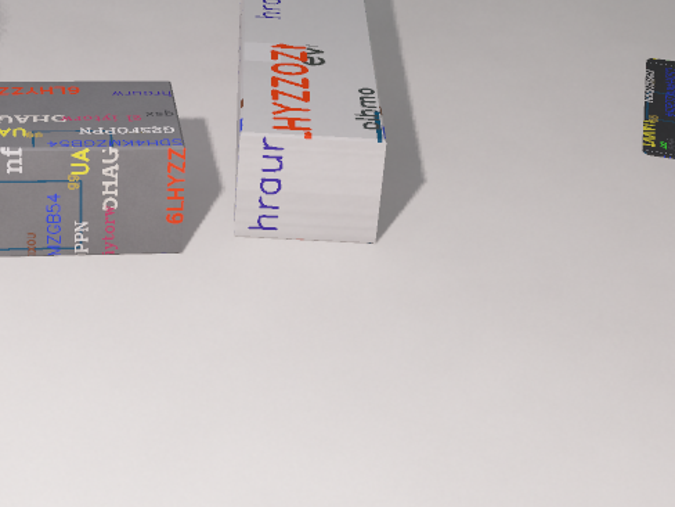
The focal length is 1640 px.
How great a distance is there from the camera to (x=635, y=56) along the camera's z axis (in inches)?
26.00

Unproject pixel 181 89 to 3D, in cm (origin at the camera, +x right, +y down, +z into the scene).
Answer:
(-5.7, -6.0, 60.1)

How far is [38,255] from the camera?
0.491 m

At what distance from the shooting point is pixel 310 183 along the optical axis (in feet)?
1.649

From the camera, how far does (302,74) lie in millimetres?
533

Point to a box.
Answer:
(306, 97)

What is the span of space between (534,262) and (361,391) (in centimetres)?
9.3

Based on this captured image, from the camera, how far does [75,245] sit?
0.492 m

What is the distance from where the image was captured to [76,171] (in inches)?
18.85

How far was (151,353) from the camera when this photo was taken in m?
0.453

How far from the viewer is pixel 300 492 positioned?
16.00 inches

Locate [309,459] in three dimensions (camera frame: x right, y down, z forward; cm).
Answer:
(-0.7, 5.2, 41.8)
